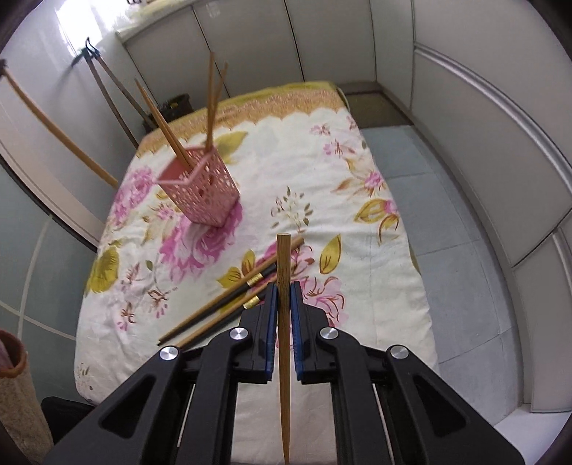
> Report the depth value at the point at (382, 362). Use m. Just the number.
0.066
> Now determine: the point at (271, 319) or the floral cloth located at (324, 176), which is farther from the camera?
floral cloth located at (324, 176)
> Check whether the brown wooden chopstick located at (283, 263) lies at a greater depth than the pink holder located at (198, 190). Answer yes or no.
no
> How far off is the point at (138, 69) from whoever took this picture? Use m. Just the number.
0.744
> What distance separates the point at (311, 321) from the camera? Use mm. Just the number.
87
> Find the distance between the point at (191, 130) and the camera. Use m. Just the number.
0.513
